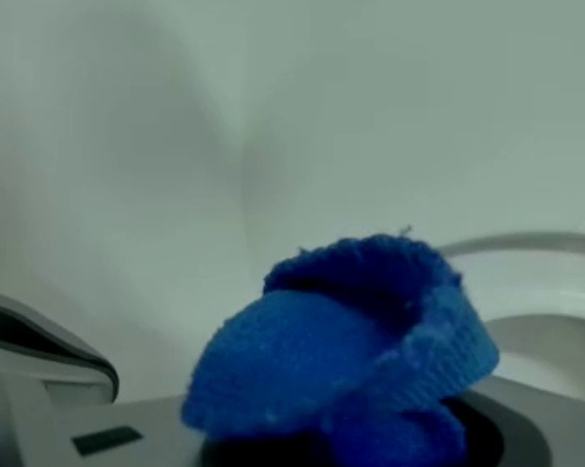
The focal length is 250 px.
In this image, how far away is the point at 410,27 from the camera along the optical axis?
1.003 feet

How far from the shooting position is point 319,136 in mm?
463

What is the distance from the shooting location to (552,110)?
0.187 metres

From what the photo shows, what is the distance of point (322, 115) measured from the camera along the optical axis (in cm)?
45.0

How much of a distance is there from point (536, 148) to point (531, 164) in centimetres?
2.4

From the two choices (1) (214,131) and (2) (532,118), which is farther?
(1) (214,131)

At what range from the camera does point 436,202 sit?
0.325 m

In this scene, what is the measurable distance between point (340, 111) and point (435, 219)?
0.255 m

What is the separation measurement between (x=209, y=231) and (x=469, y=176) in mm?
555

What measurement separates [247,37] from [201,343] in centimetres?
76.7

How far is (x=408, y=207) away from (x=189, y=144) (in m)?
0.478

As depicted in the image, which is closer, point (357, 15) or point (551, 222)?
point (551, 222)

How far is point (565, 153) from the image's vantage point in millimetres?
185

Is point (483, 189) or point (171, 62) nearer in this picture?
point (483, 189)

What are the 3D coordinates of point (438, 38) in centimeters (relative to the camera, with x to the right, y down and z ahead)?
(19.6, -30.4, 27.9)

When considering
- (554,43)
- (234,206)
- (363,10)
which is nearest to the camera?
(554,43)

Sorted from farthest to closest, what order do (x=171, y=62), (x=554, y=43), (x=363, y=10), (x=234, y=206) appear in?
1. (x=234, y=206)
2. (x=171, y=62)
3. (x=363, y=10)
4. (x=554, y=43)

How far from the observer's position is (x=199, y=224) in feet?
1.956

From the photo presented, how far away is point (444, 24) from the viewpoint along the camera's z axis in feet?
0.874

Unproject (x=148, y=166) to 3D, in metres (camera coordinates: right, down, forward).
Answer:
(-0.297, -0.132, 0.505)

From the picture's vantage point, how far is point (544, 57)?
0.586ft

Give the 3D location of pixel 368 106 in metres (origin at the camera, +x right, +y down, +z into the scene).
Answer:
(0.117, -0.215, 0.381)

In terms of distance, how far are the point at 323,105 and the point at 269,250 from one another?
34.6 centimetres
